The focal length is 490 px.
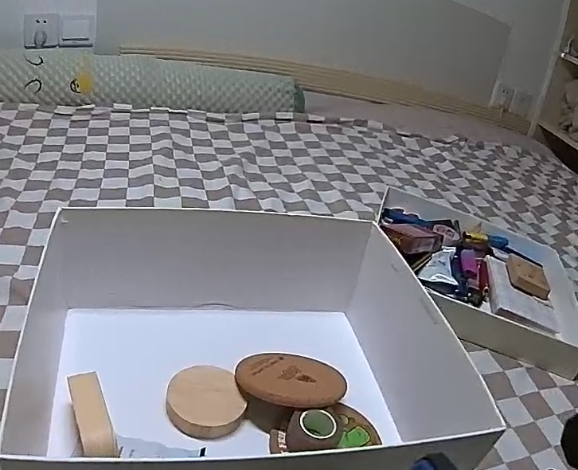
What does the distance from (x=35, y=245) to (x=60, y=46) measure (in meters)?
0.728

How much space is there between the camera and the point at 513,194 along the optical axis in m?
1.044

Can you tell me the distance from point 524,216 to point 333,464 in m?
0.871

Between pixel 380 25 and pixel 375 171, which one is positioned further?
pixel 380 25

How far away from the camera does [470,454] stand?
28.3cm

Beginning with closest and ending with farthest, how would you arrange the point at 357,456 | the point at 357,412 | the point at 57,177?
the point at 357,456, the point at 357,412, the point at 57,177

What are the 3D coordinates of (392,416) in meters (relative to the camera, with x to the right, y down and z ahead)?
(0.099, 0.161, 0.421)

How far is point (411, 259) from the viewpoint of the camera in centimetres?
63.7

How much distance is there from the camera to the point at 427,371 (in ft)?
1.248

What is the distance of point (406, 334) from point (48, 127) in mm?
763

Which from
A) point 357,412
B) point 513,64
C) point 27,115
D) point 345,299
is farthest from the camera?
point 513,64

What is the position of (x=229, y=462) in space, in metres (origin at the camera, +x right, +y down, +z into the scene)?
(-0.027, 0.112, 0.222)

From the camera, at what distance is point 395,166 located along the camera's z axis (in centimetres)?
100.2

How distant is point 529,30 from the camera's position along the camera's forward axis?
1.363m

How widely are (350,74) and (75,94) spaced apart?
719mm

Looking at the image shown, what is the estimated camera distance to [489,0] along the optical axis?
4.187 ft

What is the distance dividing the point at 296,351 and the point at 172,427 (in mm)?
154

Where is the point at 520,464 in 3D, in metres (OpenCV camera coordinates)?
(0.236, 0.207, 0.402)

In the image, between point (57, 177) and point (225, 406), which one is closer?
point (225, 406)

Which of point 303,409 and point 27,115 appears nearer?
point 303,409

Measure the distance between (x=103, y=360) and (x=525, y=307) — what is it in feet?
1.748

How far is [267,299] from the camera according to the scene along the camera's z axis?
50.6 centimetres

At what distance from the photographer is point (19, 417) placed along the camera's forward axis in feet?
0.774
